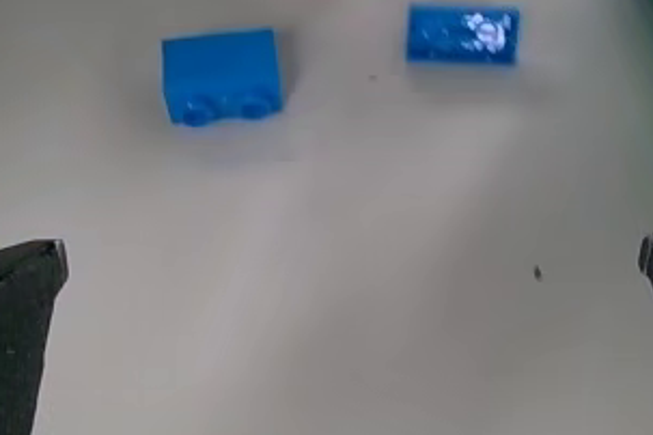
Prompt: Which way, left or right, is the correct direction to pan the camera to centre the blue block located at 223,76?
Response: left

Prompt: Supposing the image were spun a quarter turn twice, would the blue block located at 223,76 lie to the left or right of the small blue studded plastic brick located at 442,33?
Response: right

